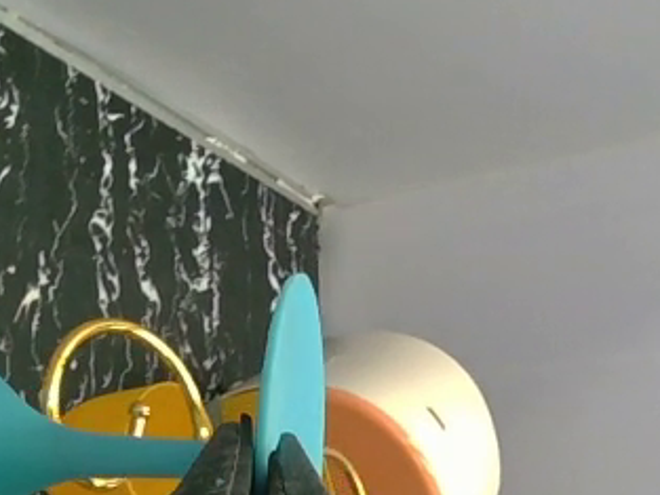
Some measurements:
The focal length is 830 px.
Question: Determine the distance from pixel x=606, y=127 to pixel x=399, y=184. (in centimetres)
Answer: 25.1 cm

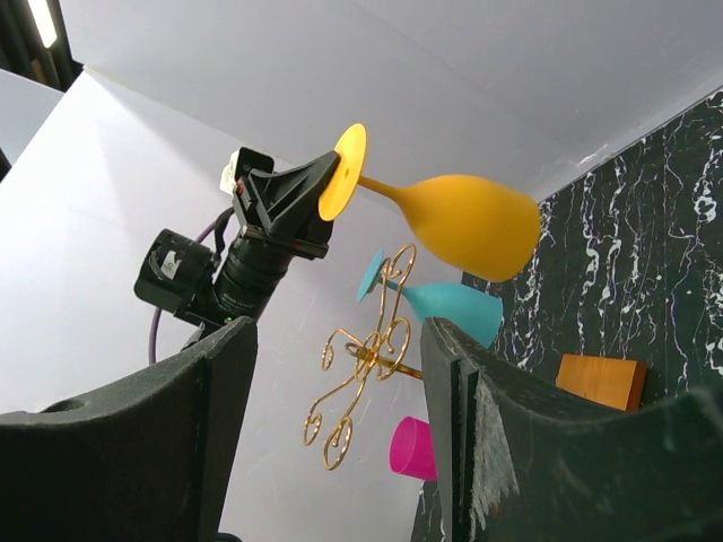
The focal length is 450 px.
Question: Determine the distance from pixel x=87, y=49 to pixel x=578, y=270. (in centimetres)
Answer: 99.4 cm

